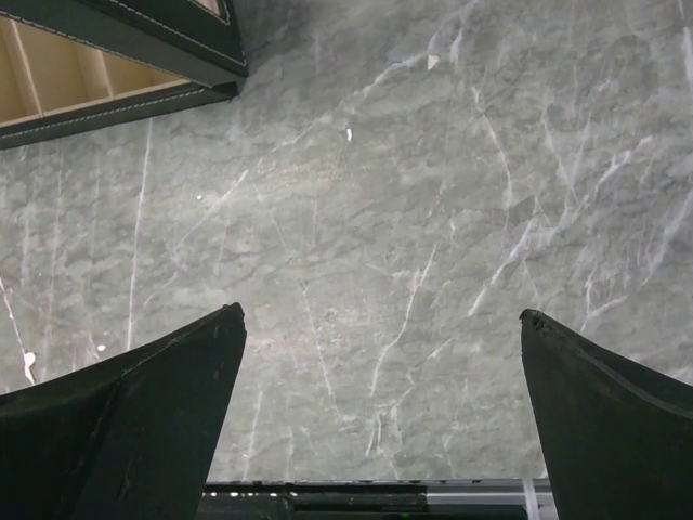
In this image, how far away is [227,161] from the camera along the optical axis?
1.196 feet

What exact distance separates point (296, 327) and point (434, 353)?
11.1 cm

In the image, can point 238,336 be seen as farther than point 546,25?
No

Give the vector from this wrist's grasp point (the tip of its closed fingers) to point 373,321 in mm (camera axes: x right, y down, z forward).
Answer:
(10, 29, 212)

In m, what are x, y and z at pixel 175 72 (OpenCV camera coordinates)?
(-0.088, -0.097, 0.253)

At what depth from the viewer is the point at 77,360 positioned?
448mm

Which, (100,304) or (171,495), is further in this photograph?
(100,304)

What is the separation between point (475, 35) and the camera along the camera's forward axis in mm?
297

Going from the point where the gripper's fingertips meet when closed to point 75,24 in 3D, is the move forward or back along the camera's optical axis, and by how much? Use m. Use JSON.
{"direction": "forward", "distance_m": 0.025}

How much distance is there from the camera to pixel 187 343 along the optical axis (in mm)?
115

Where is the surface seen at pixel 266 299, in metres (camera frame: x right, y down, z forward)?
(-0.062, 0.031, 0.382)

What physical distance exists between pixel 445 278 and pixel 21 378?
0.409 meters

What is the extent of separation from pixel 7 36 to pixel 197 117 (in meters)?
0.158

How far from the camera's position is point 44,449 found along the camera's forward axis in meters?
0.071

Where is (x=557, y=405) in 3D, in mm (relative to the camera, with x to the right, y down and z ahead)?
(50, 35, 108)

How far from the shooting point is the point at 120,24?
0.182 meters

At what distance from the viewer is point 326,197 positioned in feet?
1.146

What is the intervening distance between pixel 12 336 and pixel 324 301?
30.4 cm

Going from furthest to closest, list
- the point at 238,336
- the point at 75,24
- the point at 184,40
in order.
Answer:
1. the point at 184,40
2. the point at 75,24
3. the point at 238,336

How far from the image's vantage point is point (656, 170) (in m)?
0.284

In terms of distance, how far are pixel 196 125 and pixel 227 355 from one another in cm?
27.1

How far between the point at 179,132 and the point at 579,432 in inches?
13.89

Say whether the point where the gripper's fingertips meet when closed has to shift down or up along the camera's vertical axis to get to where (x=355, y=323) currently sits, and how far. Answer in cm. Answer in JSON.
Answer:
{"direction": "down", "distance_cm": 3.1}

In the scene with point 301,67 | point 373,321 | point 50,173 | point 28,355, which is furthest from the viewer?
point 28,355

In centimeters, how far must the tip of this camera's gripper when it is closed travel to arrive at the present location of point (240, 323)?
4.5

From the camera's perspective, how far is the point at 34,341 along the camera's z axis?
45.6 cm

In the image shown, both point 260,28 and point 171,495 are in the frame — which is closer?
point 171,495
